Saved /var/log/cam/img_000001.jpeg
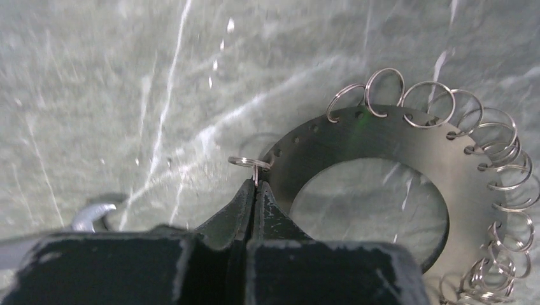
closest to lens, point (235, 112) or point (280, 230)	Point (280, 230).
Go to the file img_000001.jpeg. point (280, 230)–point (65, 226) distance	18 cm.
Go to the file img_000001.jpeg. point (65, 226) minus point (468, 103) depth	6 cm.
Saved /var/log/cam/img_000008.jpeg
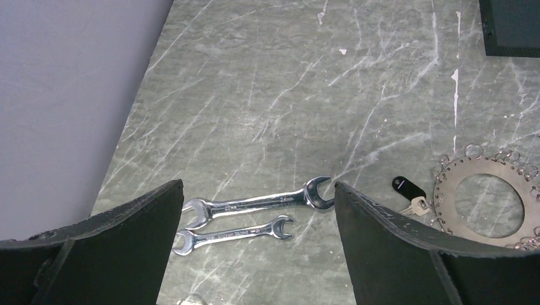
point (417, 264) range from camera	7 cm.
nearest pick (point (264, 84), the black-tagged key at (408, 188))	The black-tagged key at (408, 188).
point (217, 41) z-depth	48 cm.
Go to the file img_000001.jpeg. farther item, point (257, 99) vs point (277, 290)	Point (257, 99).
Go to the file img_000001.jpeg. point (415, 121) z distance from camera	13 cm.
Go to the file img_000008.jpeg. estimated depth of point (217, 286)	37 cm.
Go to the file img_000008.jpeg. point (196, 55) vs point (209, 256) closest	Point (209, 256).
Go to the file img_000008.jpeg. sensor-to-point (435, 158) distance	39 cm.
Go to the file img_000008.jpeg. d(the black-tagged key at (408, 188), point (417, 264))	35 cm.
